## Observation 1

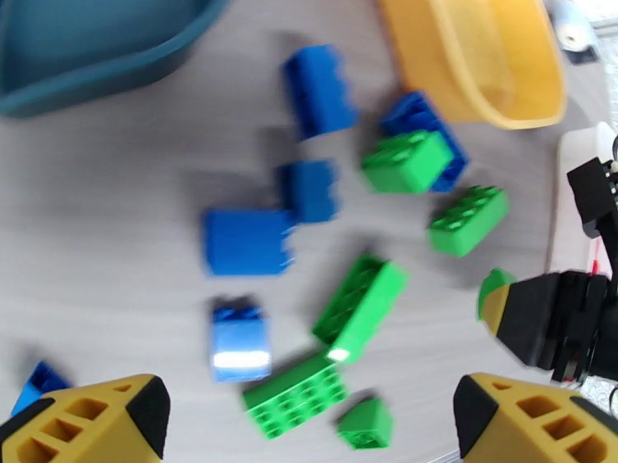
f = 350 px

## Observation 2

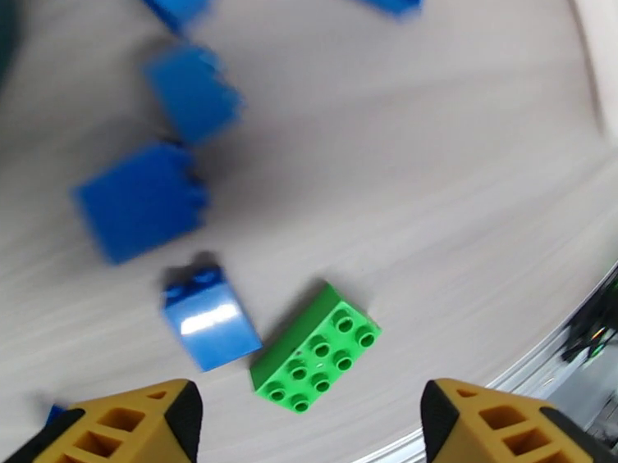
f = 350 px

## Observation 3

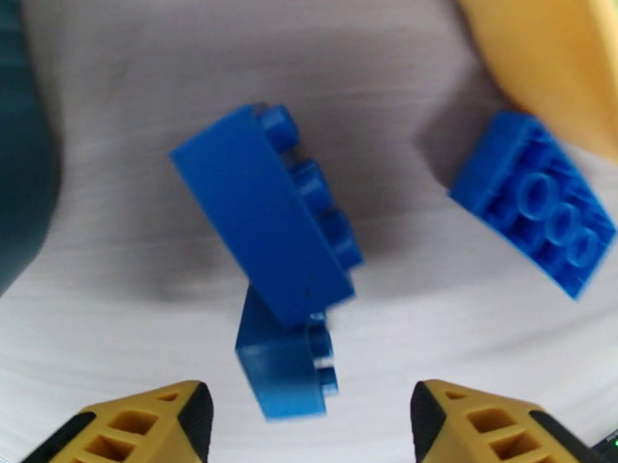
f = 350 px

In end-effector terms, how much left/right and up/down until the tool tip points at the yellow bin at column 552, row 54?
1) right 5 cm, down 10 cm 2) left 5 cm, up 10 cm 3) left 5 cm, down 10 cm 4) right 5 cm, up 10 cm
4
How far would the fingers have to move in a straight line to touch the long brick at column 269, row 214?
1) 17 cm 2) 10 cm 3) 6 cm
3
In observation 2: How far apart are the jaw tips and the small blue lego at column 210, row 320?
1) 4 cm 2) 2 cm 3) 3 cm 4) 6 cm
4
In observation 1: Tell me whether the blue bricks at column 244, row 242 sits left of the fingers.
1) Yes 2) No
1
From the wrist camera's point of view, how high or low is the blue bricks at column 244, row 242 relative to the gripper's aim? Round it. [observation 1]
Up 1 cm.
